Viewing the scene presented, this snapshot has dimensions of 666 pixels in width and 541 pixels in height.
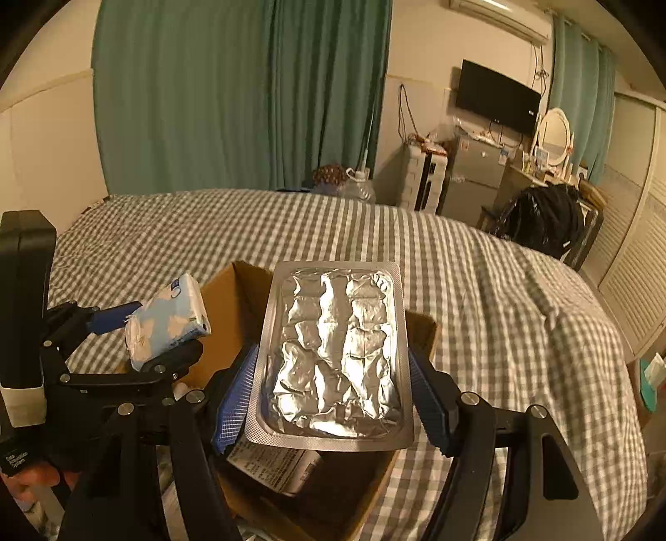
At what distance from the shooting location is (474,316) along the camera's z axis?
1.046ft

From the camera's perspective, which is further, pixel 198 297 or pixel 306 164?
pixel 306 164

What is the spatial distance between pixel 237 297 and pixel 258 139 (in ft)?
6.364

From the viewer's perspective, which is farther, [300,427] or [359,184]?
[359,184]

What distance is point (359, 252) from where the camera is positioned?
15.96 inches

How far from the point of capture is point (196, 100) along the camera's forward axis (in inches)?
37.36

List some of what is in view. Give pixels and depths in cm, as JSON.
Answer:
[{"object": "foil blister sheet", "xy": [334, 354], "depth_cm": 10.3}]

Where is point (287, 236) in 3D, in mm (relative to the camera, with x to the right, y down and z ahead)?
(-81, -77, 447)

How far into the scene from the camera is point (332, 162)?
211.0 centimetres

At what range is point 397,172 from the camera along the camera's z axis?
6.352 feet

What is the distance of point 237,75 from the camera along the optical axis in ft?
3.914

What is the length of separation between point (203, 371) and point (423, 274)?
0.329 meters

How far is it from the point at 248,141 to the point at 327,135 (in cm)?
68.6

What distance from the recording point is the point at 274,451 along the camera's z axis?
0.133 metres

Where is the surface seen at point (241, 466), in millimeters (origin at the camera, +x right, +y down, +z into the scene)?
(-57, 118, 123)

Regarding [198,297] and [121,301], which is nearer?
[198,297]

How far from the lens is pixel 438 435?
0.067 metres

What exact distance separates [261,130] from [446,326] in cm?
207.0
